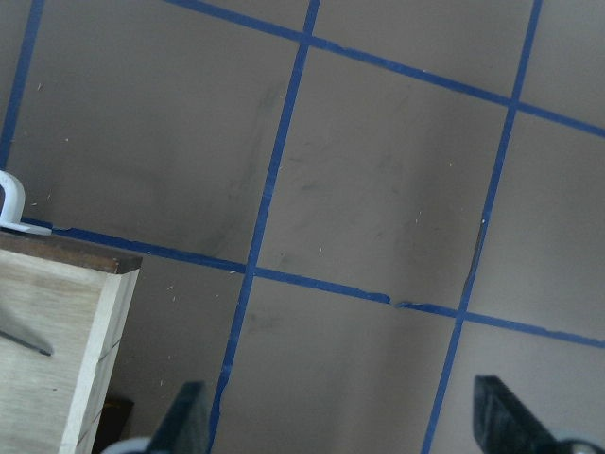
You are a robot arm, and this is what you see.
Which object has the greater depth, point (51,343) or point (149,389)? point (149,389)
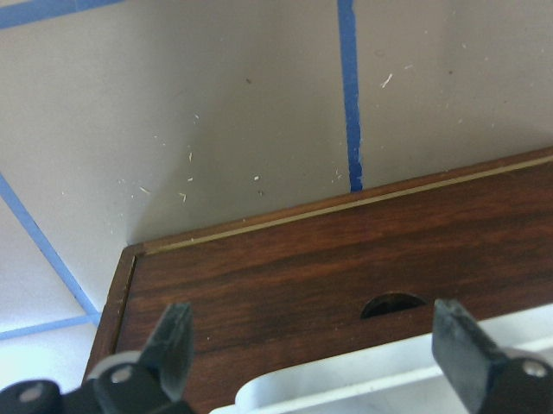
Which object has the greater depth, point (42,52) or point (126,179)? point (126,179)
